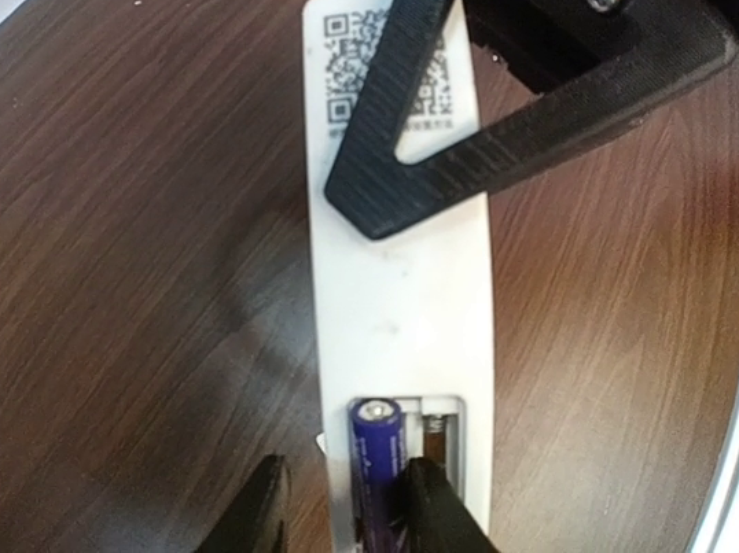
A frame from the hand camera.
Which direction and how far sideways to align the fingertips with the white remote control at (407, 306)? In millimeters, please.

11 mm right

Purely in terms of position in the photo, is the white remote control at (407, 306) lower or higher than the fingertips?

Higher

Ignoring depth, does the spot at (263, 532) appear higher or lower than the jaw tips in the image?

Lower

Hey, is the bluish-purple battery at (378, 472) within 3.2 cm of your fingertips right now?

Yes

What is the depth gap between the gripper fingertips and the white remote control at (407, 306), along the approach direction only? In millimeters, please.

11 mm

